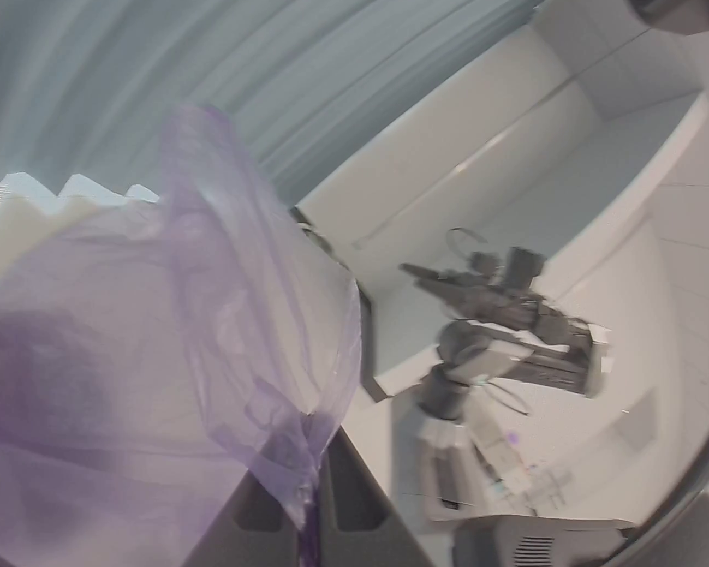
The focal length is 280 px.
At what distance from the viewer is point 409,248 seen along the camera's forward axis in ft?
7.348

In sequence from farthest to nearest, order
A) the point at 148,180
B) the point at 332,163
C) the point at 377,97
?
the point at 332,163
the point at 377,97
the point at 148,180

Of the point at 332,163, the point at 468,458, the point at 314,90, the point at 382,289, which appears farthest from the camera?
the point at 382,289

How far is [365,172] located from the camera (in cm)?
211.7

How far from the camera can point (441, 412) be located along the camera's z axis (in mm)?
421

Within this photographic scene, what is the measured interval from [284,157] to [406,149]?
1151 mm

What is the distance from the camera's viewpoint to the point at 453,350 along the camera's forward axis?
416 millimetres

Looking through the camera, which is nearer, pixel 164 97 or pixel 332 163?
pixel 164 97

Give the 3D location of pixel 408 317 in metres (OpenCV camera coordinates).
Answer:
(0.325, 0.204, 1.706)

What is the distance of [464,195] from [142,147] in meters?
2.124

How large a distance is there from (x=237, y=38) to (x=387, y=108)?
139.3 cm

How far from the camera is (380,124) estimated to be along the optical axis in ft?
6.086

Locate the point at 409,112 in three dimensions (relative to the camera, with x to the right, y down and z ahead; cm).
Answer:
(45.5, -128.8, 195.9)

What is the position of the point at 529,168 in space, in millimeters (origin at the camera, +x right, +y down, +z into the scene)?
(1421, -883, 2015)

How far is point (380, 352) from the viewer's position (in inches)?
61.33

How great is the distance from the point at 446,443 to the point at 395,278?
191.7 centimetres

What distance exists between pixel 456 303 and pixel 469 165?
204.1 centimetres

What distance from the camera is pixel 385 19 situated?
0.740 meters

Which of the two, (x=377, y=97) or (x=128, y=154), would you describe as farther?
(x=377, y=97)

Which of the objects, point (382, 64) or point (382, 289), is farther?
point (382, 289)

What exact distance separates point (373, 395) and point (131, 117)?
4.742 ft

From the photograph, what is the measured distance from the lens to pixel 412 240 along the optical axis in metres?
2.223

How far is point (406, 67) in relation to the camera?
3.975 ft
